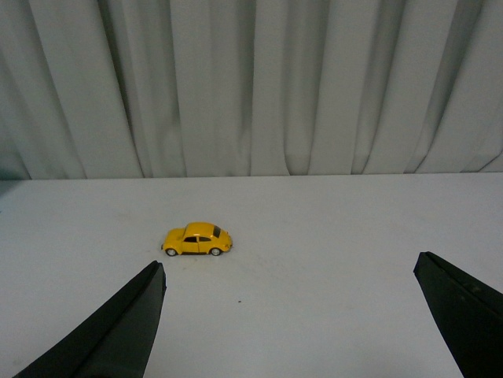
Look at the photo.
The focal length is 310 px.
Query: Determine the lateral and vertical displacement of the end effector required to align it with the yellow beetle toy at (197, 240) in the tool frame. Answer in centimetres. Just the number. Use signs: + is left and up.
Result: (8.7, -21.6)
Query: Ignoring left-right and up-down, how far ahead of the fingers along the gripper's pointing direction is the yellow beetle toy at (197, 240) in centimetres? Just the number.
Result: 28.1
